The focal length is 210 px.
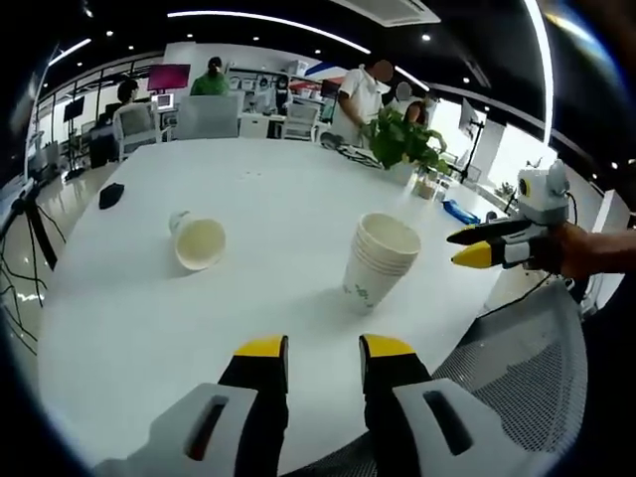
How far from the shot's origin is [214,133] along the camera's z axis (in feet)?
4.067

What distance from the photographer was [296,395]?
157 millimetres

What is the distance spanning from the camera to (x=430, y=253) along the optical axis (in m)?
0.424

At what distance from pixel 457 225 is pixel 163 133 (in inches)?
91.61

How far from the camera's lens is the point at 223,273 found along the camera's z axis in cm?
25.6

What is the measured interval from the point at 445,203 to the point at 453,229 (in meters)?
0.191

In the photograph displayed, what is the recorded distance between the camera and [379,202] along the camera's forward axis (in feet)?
1.940

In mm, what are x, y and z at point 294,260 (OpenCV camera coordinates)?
(-44, 37, 314)

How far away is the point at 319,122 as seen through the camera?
10.006 ft

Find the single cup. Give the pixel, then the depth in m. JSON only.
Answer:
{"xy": [197, 239], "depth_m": 0.230}

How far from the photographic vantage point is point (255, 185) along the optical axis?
498 millimetres

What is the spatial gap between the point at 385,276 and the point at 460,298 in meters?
0.240

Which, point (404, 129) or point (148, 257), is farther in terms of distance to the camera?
point (404, 129)

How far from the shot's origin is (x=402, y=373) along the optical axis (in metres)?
0.064

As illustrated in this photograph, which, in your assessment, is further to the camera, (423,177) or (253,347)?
(423,177)

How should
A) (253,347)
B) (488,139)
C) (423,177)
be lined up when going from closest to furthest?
(253,347)
(423,177)
(488,139)

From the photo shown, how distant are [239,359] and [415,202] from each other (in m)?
0.740

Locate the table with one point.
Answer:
(149, 318)

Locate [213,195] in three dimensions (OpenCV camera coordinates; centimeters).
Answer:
(-24.8, -9.3, 41.7)
